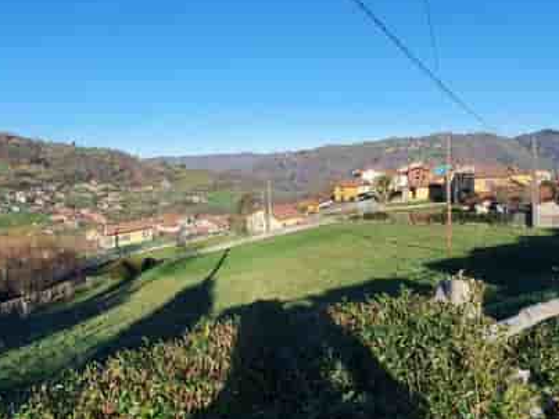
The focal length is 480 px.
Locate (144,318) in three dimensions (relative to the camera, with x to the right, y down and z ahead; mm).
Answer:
(-4948, 3936, 17976)

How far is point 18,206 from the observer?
61.4 meters

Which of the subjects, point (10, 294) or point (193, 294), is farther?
point (10, 294)

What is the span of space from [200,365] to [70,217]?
6280 centimetres

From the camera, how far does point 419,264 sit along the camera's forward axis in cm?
1947

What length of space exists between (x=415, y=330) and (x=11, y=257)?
37878mm

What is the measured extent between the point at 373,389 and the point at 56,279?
3927 cm

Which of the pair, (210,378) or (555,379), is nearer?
(210,378)

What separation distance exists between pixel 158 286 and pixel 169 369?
23635mm

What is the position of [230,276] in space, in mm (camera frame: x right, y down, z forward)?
(-2347, 3146, 23378)

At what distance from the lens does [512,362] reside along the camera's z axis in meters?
3.83

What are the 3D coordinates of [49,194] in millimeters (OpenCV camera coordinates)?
(-34866, -2298, 72067)

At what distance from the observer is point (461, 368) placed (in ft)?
10.2

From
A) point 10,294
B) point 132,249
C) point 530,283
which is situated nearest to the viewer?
point 530,283

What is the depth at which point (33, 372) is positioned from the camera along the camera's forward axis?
1150 cm

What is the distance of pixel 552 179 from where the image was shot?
56507mm

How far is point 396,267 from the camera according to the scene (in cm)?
1911

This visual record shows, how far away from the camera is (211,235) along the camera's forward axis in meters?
63.4

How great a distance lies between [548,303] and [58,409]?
191 inches

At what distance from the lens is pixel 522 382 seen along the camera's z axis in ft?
10.7

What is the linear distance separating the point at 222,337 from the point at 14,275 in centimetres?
3695

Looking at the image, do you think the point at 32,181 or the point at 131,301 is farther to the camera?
the point at 32,181

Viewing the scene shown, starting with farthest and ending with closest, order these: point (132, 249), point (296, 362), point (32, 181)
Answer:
1. point (32, 181)
2. point (132, 249)
3. point (296, 362)
